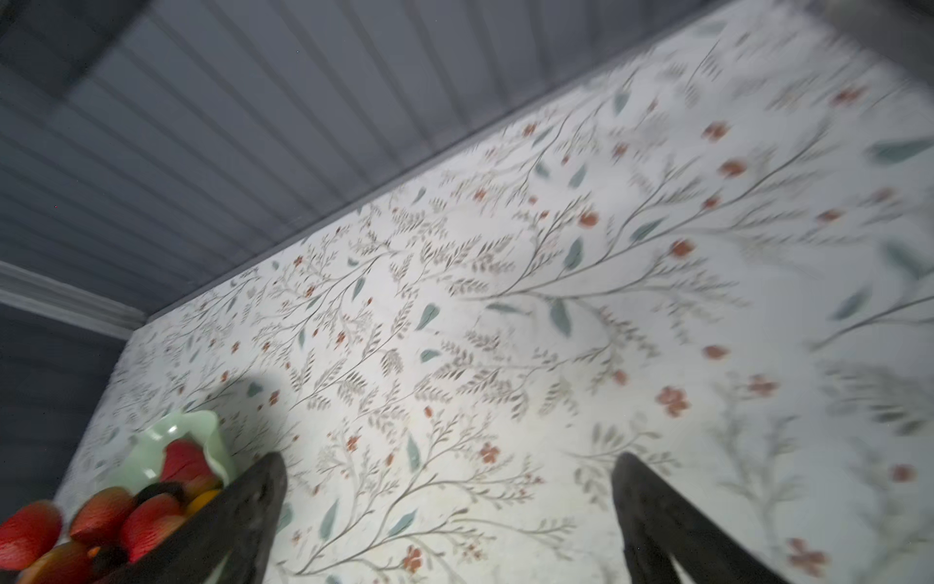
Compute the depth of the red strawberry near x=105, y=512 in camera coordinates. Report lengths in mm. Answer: Approximately 279 mm.
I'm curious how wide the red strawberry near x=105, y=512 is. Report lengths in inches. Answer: Approximately 1.5 in.
